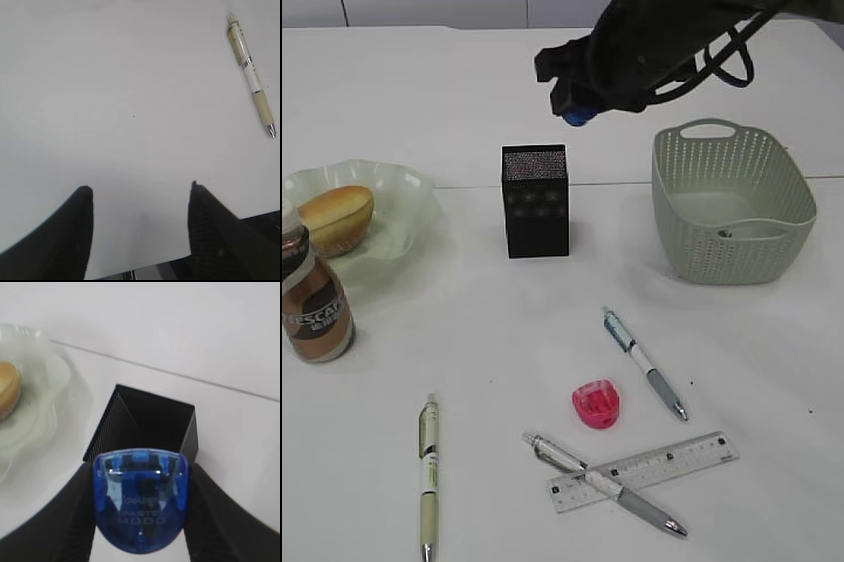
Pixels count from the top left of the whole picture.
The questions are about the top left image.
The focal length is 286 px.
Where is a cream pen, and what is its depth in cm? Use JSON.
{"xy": [251, 73], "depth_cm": 32.1}
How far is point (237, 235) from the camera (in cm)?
8.1
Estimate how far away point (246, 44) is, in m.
0.333
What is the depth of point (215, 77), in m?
0.326
